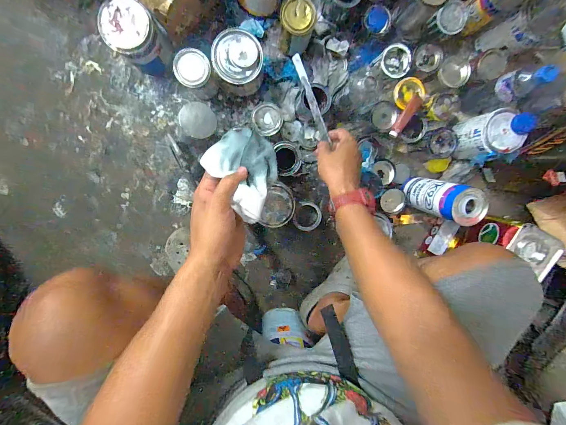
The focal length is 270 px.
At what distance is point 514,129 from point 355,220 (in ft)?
1.569

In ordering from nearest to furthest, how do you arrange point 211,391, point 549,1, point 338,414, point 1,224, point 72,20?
1. point 338,414
2. point 211,391
3. point 549,1
4. point 72,20
5. point 1,224

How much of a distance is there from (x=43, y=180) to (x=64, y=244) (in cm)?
17.0

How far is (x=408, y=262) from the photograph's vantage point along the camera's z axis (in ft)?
1.299

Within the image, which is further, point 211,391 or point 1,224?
point 1,224

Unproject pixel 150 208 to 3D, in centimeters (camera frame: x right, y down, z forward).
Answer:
(-35.1, -1.1, 72.0)

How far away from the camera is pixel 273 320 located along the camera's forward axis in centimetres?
74.0

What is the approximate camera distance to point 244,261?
760mm

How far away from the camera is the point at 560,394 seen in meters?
0.630

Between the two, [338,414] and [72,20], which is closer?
[338,414]

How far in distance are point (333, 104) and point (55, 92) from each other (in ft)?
2.211

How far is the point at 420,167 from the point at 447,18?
35.3 centimetres

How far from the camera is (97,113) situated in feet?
2.216

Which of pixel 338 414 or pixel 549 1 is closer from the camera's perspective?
pixel 338 414

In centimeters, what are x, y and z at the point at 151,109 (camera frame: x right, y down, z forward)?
(-32.6, -25.5, 67.7)

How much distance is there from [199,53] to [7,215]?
642mm

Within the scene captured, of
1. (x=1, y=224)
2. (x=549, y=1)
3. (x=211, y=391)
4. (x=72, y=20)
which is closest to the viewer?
(x=211, y=391)

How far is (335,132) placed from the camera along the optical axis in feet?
1.745

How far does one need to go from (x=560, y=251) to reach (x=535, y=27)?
46.9 centimetres

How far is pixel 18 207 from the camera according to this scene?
2.296 feet

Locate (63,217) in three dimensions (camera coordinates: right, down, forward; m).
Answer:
(-0.569, 0.013, 0.708)

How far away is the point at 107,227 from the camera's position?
2.366ft

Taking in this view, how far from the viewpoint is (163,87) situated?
0.675 m
